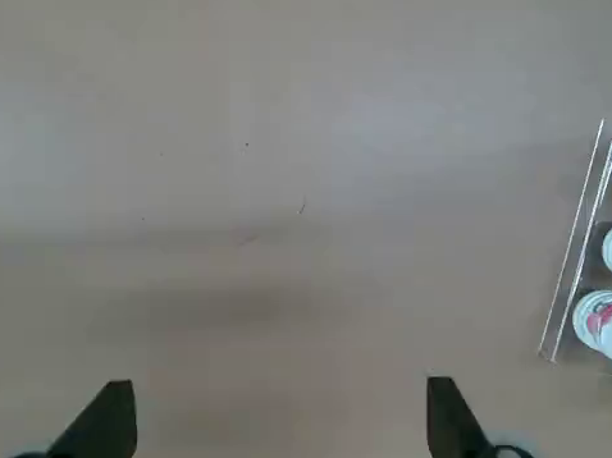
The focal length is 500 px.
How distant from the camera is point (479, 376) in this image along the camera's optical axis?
0.602m

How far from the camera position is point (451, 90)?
56.3 centimetres

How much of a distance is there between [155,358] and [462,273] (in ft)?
1.269

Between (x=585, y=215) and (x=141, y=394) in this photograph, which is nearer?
(x=585, y=215)

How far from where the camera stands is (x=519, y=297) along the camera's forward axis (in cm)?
58.9

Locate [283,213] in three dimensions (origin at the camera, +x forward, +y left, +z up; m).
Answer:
(0.588, 0.026, 0.019)

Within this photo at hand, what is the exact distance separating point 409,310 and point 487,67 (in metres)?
0.298

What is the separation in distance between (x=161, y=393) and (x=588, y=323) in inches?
20.00

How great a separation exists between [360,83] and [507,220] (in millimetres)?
236

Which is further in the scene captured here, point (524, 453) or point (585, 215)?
point (585, 215)

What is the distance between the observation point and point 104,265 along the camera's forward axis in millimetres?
605

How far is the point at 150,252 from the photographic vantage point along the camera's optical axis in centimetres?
60.1

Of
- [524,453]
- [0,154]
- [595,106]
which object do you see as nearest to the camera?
[524,453]

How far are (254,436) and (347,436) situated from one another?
0.116 meters

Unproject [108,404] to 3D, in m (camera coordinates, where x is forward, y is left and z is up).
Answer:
(0.127, 0.050, -0.044)

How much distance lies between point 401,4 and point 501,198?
25.3cm

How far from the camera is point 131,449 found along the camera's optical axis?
143 mm

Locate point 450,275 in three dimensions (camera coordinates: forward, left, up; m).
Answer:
(0.589, -0.171, -0.055)

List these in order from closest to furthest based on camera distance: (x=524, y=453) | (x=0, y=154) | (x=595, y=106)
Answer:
(x=524, y=453)
(x=595, y=106)
(x=0, y=154)

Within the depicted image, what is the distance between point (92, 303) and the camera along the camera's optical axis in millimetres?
611

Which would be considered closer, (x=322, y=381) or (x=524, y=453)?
(x=524, y=453)

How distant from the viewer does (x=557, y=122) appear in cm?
56.2

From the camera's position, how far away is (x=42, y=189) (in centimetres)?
59.7
